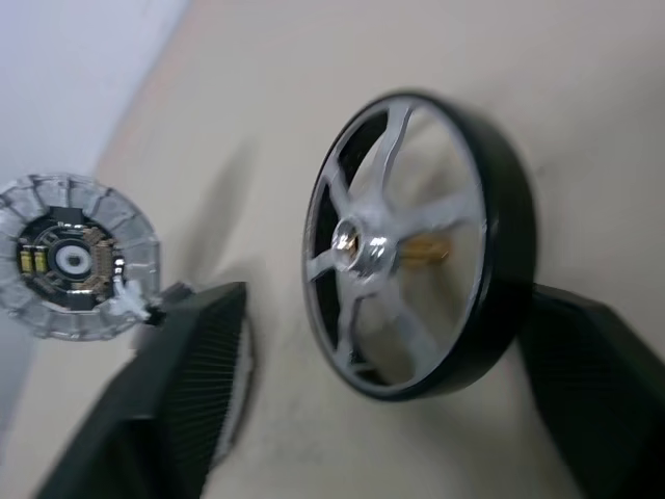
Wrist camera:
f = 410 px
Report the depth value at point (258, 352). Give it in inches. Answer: About 7.3 in.
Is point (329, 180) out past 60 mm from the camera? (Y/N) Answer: Y.
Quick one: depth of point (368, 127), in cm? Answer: About 11.6 cm.
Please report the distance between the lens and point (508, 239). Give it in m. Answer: About 0.075 m.
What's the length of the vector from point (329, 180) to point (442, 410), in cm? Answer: About 7.0 cm.
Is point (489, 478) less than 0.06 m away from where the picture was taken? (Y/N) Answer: N.
